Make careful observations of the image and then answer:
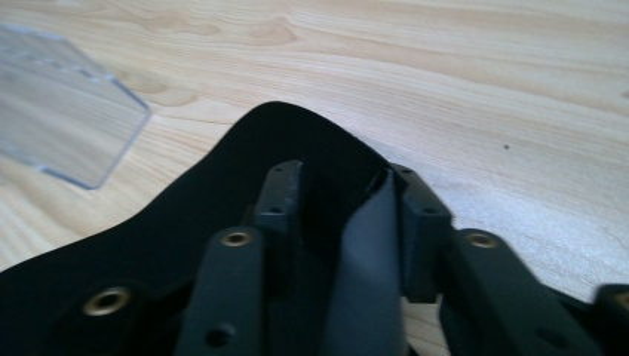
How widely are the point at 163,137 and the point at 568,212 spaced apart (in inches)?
8.65

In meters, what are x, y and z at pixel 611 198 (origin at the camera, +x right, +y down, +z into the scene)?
(0.114, 0.008, 0.123)

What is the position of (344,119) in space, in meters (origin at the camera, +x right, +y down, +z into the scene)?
(0.017, -0.032, 0.175)

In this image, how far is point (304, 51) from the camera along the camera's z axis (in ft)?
0.677

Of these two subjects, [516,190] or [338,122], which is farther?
[338,122]

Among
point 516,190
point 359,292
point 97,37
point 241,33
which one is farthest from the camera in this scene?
point 97,37

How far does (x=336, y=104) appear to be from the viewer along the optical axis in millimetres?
181

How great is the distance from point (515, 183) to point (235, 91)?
0.544ft

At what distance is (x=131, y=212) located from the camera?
192 millimetres

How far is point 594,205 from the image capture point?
12.4cm

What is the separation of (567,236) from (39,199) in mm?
305

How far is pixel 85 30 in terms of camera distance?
1.006ft

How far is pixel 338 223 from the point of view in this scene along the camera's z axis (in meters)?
0.120

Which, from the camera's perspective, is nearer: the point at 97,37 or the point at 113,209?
the point at 113,209

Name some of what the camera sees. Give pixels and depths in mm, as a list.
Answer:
- black fabric [244,156]: 174 mm

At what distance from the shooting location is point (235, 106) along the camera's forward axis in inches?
8.03

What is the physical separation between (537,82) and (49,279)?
0.790ft

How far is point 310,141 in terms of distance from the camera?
0.543 ft
